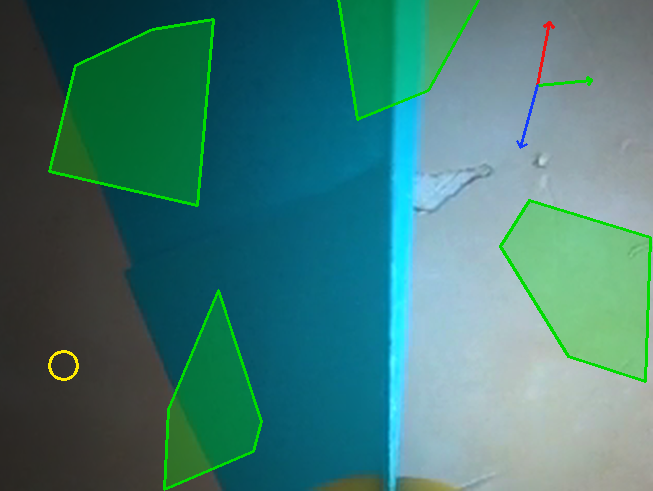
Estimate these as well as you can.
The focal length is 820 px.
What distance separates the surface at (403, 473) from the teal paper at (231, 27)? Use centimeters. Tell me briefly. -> About 6.6 centimeters, straight-line.
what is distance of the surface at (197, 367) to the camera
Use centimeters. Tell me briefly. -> Roughly 11.9 centimeters.
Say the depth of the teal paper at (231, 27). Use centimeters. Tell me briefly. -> I'd say 11.1 centimeters.
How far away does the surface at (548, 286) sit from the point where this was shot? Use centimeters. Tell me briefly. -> 10.8 centimeters or so.
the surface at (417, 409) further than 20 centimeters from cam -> No
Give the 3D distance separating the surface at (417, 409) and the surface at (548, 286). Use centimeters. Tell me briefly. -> I'd say 2.5 centimeters.
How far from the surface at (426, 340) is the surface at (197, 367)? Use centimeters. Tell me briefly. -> They're about 3.3 centimeters apart.
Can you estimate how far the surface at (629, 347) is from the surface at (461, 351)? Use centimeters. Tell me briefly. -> Roughly 2.3 centimeters.
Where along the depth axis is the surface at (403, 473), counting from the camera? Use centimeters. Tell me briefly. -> About 11.6 centimeters.
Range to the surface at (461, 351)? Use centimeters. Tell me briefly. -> Estimated at 11.2 centimeters.
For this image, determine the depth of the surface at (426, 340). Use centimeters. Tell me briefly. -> The camera is 11.2 centimeters from the surface at (426, 340).
